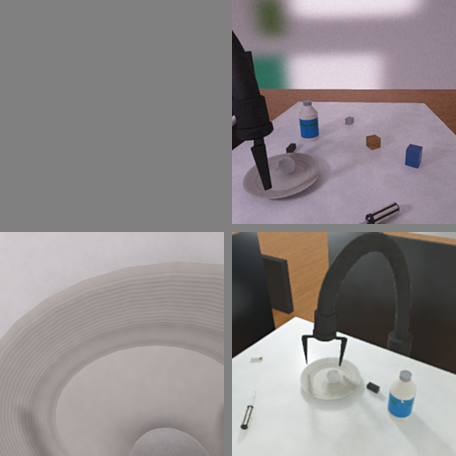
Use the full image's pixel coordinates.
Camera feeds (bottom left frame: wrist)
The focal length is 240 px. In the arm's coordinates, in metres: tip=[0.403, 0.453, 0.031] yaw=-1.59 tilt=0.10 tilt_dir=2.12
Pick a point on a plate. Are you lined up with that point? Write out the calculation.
Plate: pixel (116, 364)
Spot straight below the gripper: (108, 365)
Gap right in the picture ≈ 0.004 m
Gap up in the picture ≈ 0.001 m
Picture right, in the arm's axes = (cos(yaw), sin(yaw)) = (cos(-1.59), sin(-1.59)) = (-0.019, -1.000)
Picture up, in the arm's axes = (-sin(yaw), cos(yaw)) = (1.000, -0.019)
Move = gap right * picture right + gap up * picture up = 0.004 * (-0.019, -1.000) + 0.001 * (1.000, -0.019) = (0.001, -0.004) m
New position = tip + move = (0.403, 0.453) + (0.001, -0.004) = (0.404, 0.449) m
Distance to move = sqrt(0.001^2 + (-0.004)^2) = 0.004 m
Lined up (within 0.02 m)? 0.004 < 0.02, so yes
